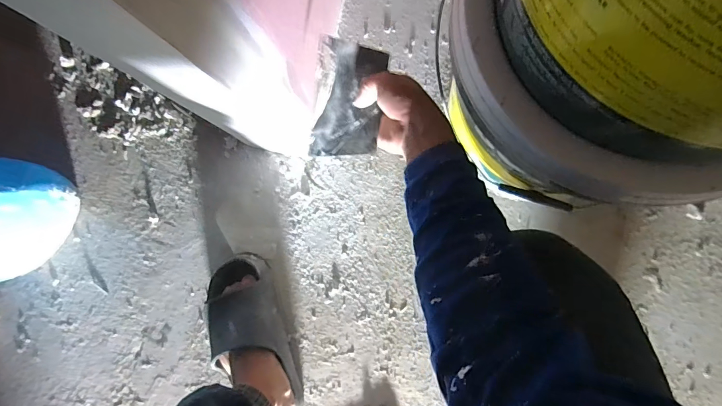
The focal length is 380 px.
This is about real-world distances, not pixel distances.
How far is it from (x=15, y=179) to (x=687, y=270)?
1.009m

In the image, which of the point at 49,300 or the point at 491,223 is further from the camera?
the point at 49,300

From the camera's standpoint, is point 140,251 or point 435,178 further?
point 140,251

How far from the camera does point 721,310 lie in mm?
571

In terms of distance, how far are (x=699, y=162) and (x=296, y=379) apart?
0.587 meters

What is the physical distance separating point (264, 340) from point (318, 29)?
0.469 meters

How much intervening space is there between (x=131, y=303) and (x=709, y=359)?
0.920m

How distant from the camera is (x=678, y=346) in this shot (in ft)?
1.850

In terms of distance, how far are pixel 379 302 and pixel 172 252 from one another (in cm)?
36.9

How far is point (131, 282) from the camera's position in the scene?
2.215ft

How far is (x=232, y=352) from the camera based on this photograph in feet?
1.883

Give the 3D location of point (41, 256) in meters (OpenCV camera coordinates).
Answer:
(-0.563, 0.095, 0.677)

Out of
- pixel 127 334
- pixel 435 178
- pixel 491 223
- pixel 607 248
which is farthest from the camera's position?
pixel 127 334

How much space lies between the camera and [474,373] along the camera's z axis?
0.258 m

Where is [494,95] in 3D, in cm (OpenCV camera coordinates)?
(10.4, -8.3, 29.8)

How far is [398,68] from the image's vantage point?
0.654 metres

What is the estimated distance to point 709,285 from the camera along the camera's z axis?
0.574 m

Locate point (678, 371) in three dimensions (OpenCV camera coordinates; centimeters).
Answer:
(46.3, 24.5, 56.0)

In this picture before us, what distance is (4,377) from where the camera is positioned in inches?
27.20

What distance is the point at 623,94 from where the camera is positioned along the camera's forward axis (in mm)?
205

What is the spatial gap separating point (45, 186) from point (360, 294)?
530mm

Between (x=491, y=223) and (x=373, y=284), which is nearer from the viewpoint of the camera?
(x=491, y=223)

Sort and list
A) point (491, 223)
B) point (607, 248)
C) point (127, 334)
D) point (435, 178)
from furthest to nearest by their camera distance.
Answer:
point (127, 334), point (607, 248), point (435, 178), point (491, 223)
